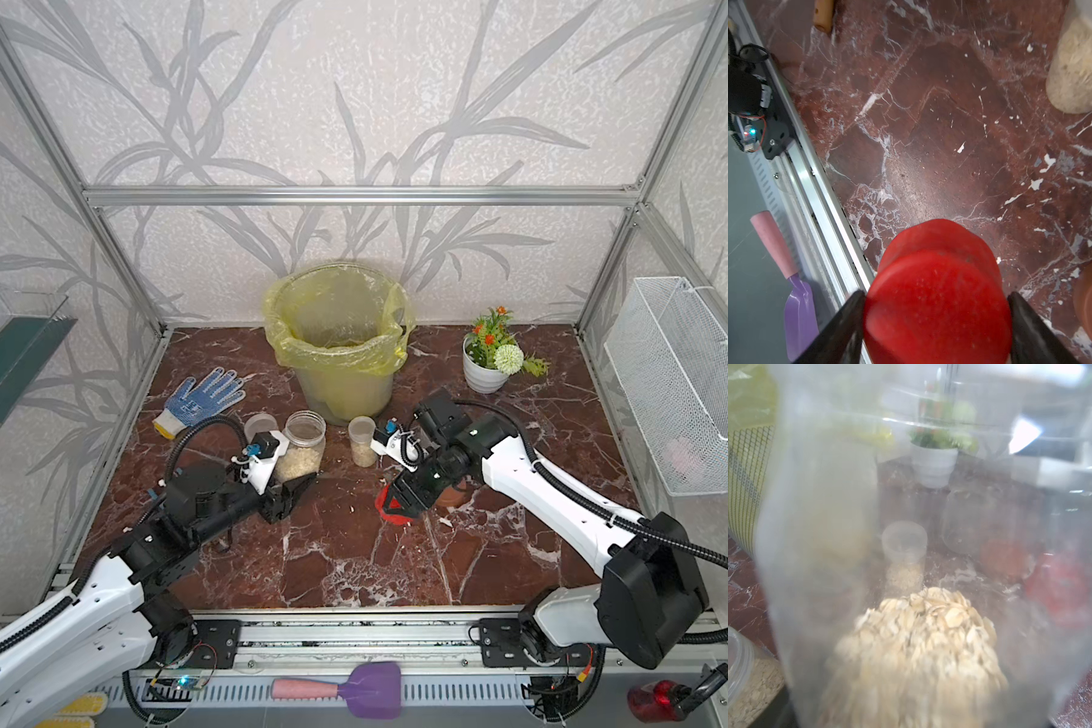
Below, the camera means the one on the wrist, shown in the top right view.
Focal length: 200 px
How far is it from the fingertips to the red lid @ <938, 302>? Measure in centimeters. approximately 2.4 cm
